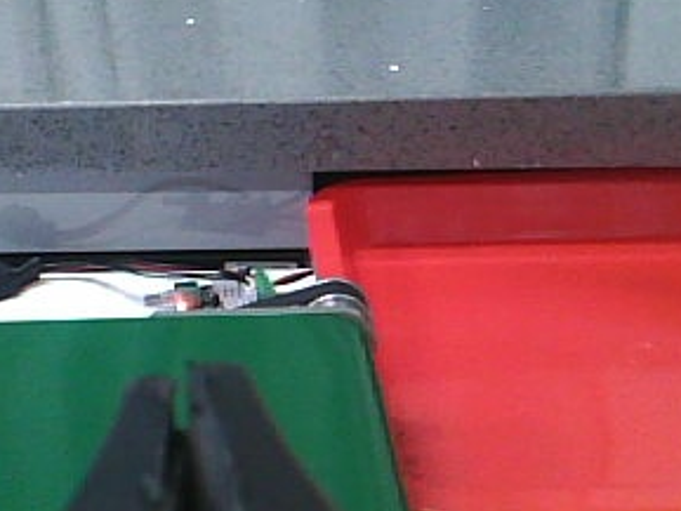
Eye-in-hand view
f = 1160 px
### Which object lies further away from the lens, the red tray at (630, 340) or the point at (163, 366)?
red tray at (630, 340)

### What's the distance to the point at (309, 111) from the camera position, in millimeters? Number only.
568

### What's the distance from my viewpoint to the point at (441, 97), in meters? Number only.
0.569

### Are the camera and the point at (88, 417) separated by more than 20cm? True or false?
True

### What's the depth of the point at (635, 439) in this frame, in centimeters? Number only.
47.2

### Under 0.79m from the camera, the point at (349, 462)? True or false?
True

